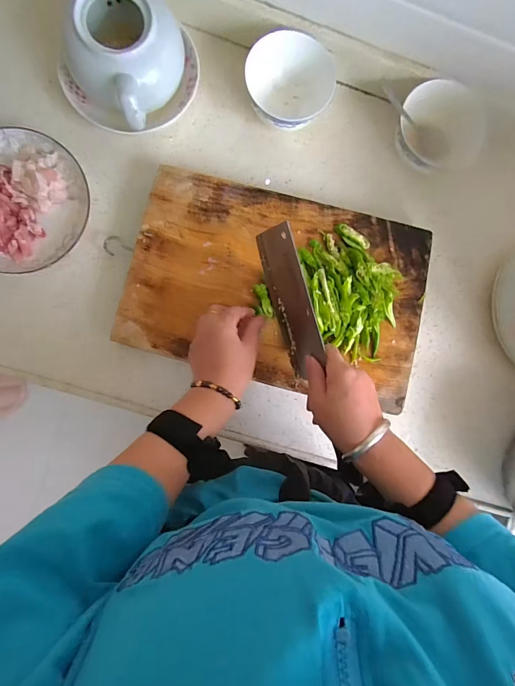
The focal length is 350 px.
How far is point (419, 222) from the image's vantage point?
528 mm

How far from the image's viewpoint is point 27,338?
1.558ft

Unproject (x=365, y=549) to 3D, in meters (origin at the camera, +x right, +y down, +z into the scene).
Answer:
(0.069, 0.133, 0.226)

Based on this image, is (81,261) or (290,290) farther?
(81,261)

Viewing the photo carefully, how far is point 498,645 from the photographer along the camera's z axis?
0.171 meters

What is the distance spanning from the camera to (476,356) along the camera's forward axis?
0.525 meters

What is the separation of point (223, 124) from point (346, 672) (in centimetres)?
56.7

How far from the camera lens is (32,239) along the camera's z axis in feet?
1.473

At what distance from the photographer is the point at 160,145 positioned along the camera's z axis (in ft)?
1.588

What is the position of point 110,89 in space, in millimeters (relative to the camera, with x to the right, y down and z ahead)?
(-168, -289, 402)

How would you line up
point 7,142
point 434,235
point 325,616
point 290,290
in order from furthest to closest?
point 434,235 > point 7,142 > point 290,290 > point 325,616

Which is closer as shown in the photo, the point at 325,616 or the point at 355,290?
the point at 325,616

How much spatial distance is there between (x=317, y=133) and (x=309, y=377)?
0.358 m

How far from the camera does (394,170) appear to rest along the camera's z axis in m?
0.518

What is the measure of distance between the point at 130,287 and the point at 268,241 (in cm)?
18.2

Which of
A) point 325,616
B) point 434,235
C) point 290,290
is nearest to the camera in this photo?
point 325,616

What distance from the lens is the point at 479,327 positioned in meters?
0.525

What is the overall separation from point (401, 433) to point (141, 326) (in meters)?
0.391

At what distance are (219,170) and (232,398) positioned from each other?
330mm

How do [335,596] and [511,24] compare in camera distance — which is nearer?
[335,596]

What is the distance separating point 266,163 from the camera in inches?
19.48

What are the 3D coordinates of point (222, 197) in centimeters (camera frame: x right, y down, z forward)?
(-4.4, -18.7, 45.2)

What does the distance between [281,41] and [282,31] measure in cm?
1.1
